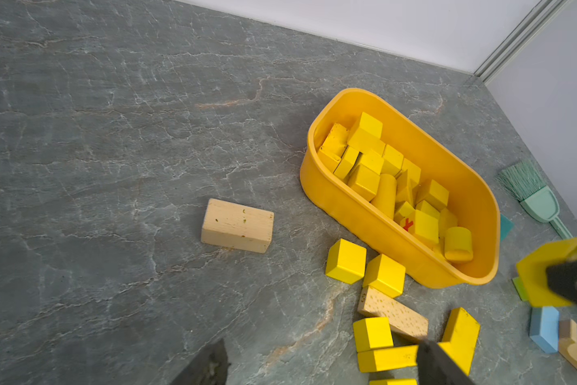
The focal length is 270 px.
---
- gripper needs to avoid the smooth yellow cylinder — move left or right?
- left
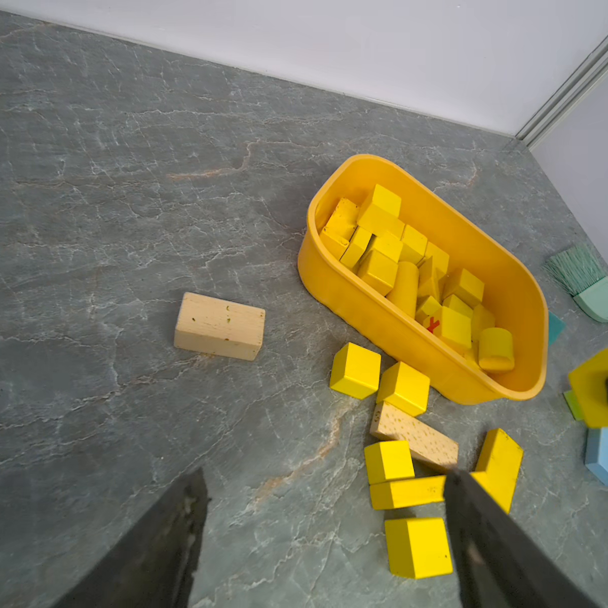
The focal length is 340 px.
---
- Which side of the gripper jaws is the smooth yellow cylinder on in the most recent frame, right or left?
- right
